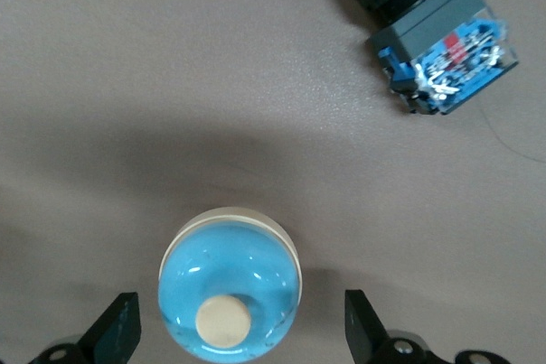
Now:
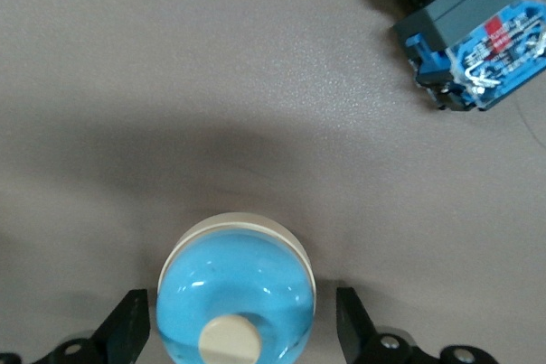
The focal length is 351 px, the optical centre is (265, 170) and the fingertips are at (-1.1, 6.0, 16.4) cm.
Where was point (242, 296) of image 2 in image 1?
[234, 280]
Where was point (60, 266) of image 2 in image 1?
[69, 257]
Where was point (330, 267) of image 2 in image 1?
[315, 257]
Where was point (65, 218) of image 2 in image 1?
[74, 213]
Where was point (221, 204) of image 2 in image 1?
[215, 200]
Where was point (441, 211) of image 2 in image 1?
[415, 205]
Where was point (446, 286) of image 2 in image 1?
[421, 273]
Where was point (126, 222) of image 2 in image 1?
[129, 217]
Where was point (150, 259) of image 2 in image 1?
[151, 250]
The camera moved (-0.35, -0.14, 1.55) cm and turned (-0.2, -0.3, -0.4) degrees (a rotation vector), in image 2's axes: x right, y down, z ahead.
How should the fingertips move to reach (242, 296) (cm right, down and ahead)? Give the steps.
Same point in image 1: (234, 280)
Lens distortion: small
With the camera's turn undone = (234, 280) rotated by (0.2, 0.3, 0.4) degrees = (235, 278)
Disparity in y = 278 - 296 = -18 px
Pixels from centre = 278 - 170 = 108 px
Depth = (focal length * move down - pixels from centre * move ahead) / disparity = (351 * (-0.14) - 108 * 1.55) / (-18) = (-49.14 - 167.4) / (-18) = -216.54 / (-18) = 12.0 cm
Right of the camera = (x - centre x) * depth / focal length = (242 - 265) * 12.0 / 351 = -0.8 cm
Down from the camera = (y - centre y) * depth / focal length = (296 - 170) * 12.0 / 351 = 4.3 cm
From the fingertips = (right, down, depth) - fingertips = (-0.8, 4.3, 12.0) - (-1.1, 6.0, 16.4) = (0.3, -1.7, -4.4) cm
Between the fingers? no
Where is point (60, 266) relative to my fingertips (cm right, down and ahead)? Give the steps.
Same point in image 1: (69, 257)
Lens distortion: small
With the camera's turn undone = (69, 257) rotated by (0.2, 0.3, 0.4) degrees = (71, 254)
Disparity in y = 254 - 266 = -12 px
Pixels from centre = 254 - 170 = 84 px
Depth = (focal length * move down - pixels from centre * move ahead) / disparity = (351 * (-0.14) - 84 * 1.55) / (-12) = (-49.14 - 130.2) / (-12) = -179.34 / (-12) = 14.9 cm
Right of the camera = (x - centre x) * depth / focal length = (60 - 265) * 14.9 / 351 = -8.7 cm
Down from the camera = (y - centre y) * depth / focal length = (266 - 170) * 14.9 / 351 = 4.1 cm
From the fingertips = (right, down, depth) - fingertips = (-8.7, 4.1, 14.9) - (-1.1, 6.0, 16.4) = (-7.6, -1.9, -1.5) cm
Between the fingers? no
